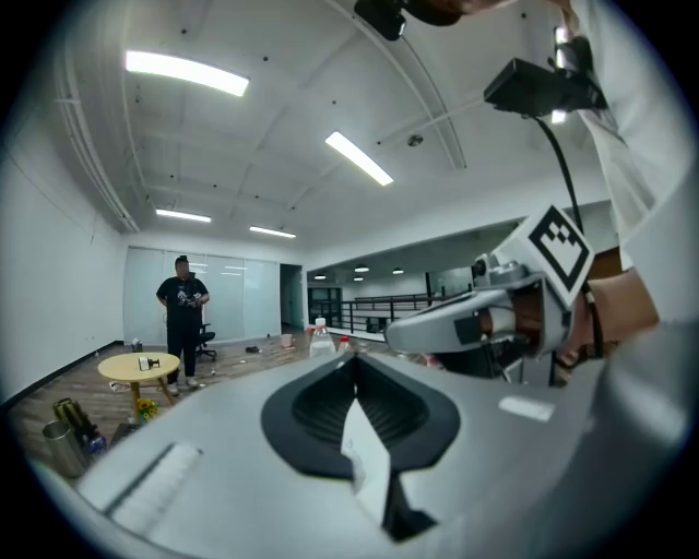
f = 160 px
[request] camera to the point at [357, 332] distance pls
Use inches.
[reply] 176.7 in.
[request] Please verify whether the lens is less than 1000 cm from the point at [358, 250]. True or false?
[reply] True.
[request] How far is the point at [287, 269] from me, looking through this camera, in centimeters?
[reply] Looks like 570.4 cm.
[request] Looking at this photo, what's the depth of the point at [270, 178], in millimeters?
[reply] It's about 3159 mm away.
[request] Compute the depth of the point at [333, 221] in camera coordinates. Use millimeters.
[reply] Around 4855 mm.
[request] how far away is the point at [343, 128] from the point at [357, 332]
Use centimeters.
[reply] I get 465.5 cm.
